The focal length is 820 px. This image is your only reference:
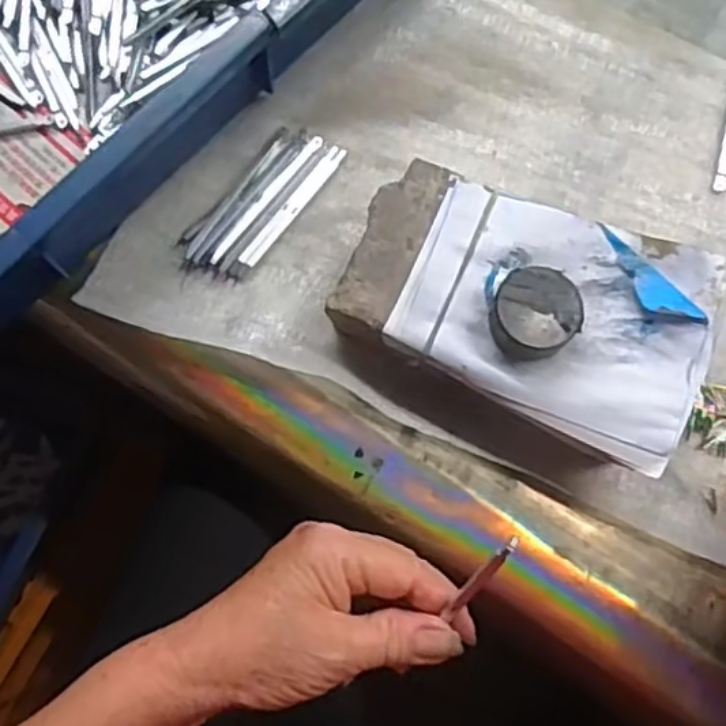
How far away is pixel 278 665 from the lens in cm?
31.2

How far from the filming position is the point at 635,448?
0.367 metres

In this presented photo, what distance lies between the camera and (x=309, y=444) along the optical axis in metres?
0.417

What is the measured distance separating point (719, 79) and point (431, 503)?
28.0cm

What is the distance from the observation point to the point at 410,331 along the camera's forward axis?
37.8 centimetres

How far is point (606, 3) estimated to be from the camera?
0.459 meters

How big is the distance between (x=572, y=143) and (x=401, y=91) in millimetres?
97

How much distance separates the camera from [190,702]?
314mm

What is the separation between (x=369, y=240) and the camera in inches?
15.36

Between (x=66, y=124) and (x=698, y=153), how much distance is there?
1.122ft

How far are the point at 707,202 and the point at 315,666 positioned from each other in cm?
30.6

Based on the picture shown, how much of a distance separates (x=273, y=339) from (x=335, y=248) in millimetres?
62

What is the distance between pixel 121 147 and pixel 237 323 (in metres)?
0.102

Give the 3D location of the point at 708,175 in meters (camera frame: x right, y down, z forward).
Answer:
(0.184, -0.101, 0.435)

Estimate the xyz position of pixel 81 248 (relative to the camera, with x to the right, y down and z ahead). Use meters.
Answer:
(-0.139, -0.057, 0.399)

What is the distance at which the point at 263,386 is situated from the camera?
1.363 feet

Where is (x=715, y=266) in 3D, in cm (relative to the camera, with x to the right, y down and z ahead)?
(16.1, -4.5, 37.5)

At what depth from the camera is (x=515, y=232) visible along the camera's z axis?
15.28 inches
